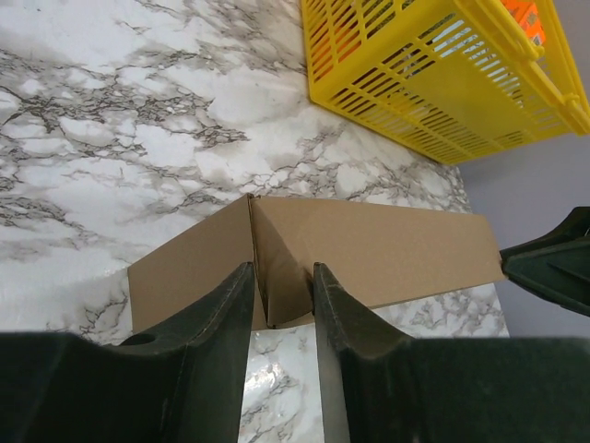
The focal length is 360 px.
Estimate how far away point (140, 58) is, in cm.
34.9
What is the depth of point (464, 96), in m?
0.48
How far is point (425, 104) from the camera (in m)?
0.50
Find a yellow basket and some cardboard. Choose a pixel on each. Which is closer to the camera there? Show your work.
Yellow basket: pixel (443, 76), depth: about 43.8 cm
Cardboard: pixel (390, 254), depth: about 20.6 cm
Compare the depths: 20.6 < 43.8
Answer: cardboard
